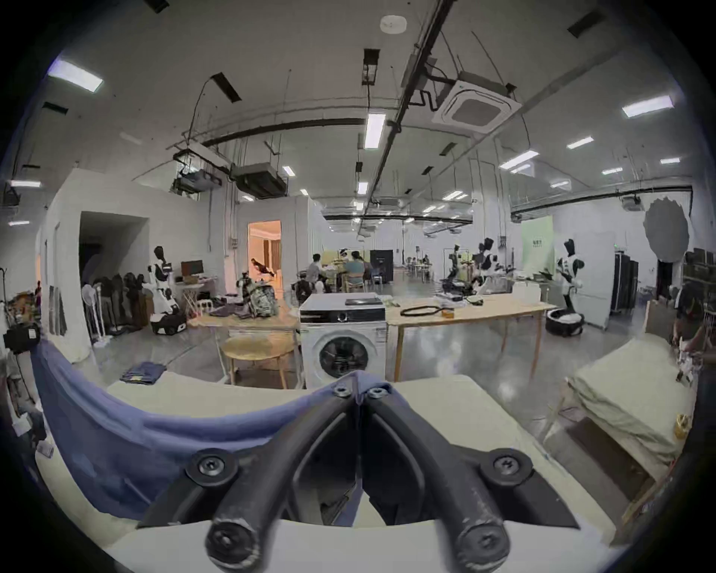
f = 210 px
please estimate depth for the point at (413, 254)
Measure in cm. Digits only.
854.4
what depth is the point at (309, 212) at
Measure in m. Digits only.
6.311
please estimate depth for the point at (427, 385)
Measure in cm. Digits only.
94.1
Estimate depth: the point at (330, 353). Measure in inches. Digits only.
57.5
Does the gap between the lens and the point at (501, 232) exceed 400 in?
No
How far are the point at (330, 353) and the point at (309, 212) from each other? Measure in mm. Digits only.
5762
